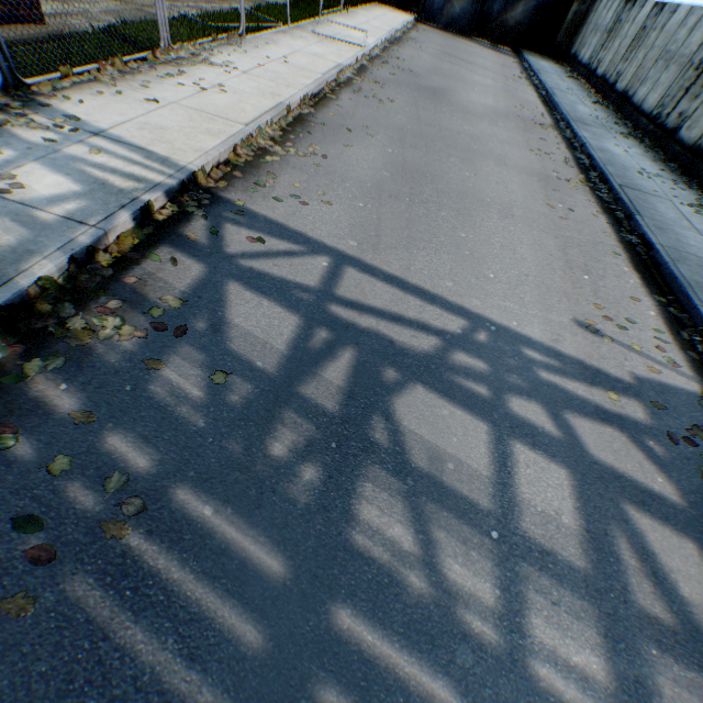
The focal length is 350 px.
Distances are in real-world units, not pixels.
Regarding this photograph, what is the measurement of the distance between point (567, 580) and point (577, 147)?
12.5 m

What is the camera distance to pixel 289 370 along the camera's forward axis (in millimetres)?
3250

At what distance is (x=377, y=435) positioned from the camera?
9.86 ft

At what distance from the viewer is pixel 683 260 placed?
629 centimetres

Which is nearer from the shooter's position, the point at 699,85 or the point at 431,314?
the point at 431,314

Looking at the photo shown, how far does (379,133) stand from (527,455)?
7.63 m

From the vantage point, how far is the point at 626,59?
15.7 m

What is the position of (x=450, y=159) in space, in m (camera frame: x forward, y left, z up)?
(7.80, -2.21, 4.25)

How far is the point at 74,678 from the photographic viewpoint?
1.77m

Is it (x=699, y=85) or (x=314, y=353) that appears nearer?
(x=314, y=353)

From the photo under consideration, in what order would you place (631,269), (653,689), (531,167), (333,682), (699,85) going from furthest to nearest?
(699,85) > (531,167) > (631,269) > (653,689) > (333,682)

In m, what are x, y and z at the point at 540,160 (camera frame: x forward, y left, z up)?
(9.13, -4.92, 4.95)

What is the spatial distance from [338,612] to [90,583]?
4.76ft

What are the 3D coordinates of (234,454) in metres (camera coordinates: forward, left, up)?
(2.65, 0.88, -0.78)

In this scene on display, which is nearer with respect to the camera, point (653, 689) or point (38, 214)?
point (653, 689)

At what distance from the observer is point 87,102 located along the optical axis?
18.1 feet

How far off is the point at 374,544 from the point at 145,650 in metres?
1.41

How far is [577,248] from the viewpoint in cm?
618

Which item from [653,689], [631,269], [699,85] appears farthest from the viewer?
[699,85]

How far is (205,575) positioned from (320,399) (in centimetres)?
148

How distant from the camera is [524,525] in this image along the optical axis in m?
2.76

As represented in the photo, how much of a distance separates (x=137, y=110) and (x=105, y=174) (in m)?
2.22

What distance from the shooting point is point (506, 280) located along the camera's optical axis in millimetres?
5031
